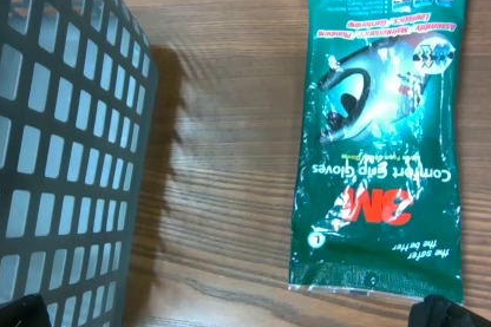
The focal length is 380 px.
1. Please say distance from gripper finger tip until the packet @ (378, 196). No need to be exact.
27 cm, roughly.
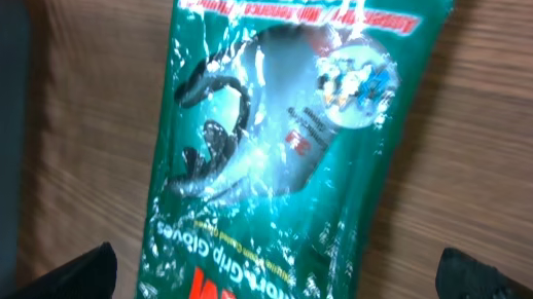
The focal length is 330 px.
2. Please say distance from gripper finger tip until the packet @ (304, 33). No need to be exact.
10 cm, roughly.
